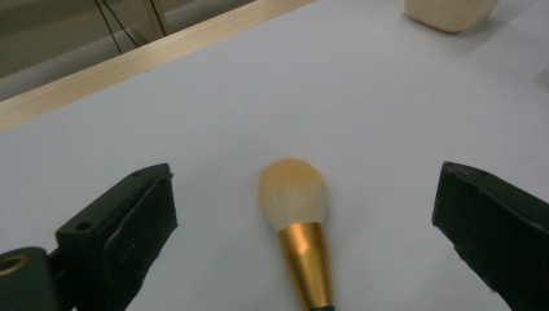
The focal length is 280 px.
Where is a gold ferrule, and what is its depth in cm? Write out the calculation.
Pixel: (302, 237)
Edge pixels: (288, 270), (329, 261)
Span in pixels = sqrt((329 - 288)^2 + (270 - 261)^2) = 42 px
Actual span ≈ 2.4 cm
Depth = focal length * actual span / span in pixels = 280 * 2.4 / 42 = 16.0 cm
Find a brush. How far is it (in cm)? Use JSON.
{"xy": [291, 195], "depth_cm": 17.5}
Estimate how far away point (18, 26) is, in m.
1.01
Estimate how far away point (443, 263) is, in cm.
17.1
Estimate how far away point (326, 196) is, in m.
0.20
